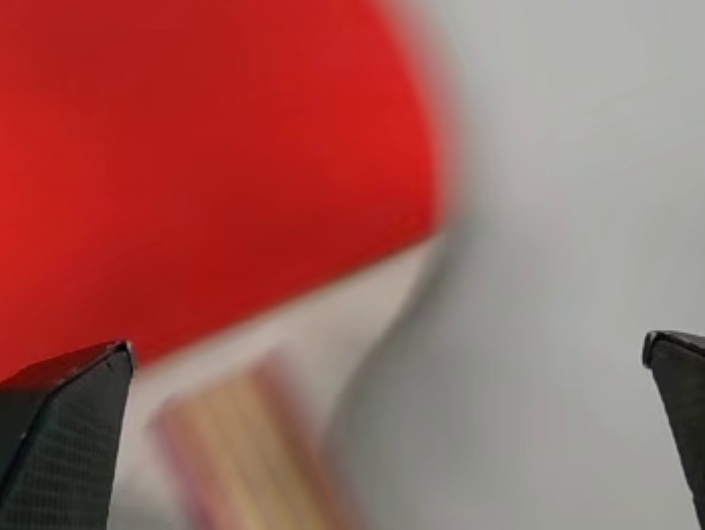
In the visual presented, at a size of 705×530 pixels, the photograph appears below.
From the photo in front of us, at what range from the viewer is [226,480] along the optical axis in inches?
5.99

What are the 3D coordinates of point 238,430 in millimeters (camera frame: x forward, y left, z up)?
(156, 23, -33)

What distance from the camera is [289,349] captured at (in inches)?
6.76

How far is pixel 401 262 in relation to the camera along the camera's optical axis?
0.179 meters

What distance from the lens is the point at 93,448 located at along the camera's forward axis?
8.7 cm

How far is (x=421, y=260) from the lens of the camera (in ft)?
0.593

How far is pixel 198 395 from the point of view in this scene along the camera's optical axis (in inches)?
6.20

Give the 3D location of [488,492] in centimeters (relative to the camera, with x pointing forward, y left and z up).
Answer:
(17.1, -2.9, -4.9)

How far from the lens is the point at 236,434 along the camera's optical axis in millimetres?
156

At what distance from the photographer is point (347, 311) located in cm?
17.6

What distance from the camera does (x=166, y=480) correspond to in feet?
0.542

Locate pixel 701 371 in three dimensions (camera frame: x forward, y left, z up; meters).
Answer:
(0.095, -0.041, -0.013)
